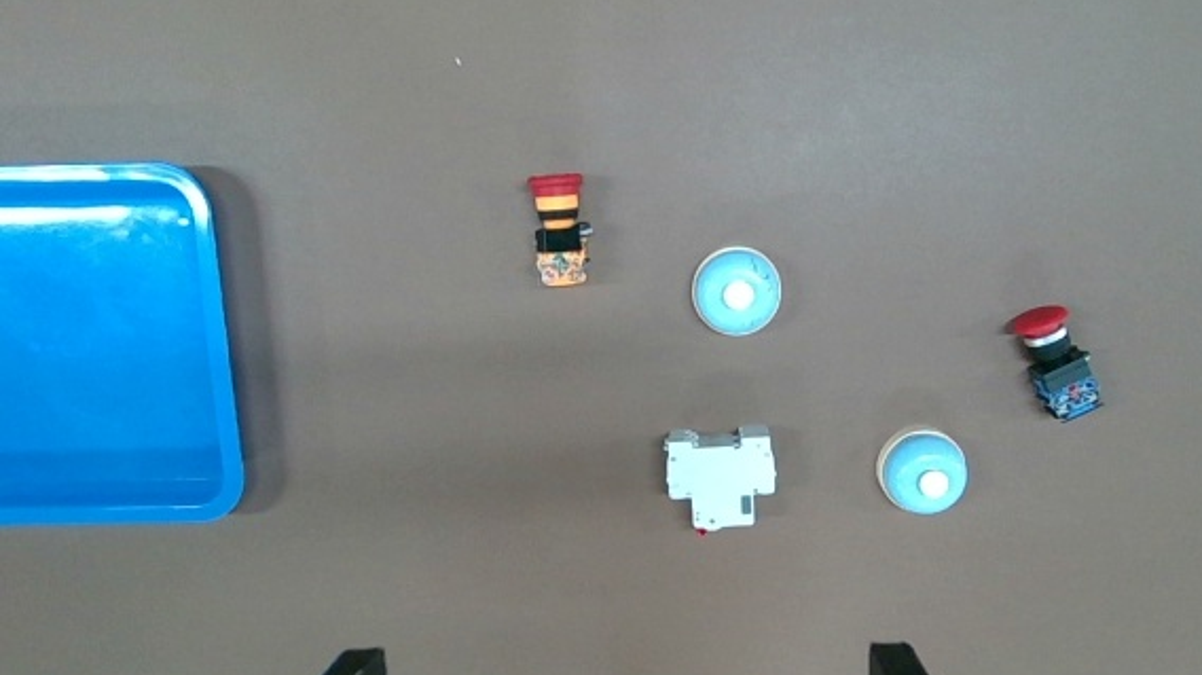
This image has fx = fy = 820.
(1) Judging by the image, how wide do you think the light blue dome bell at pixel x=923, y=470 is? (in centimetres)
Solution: 6.2
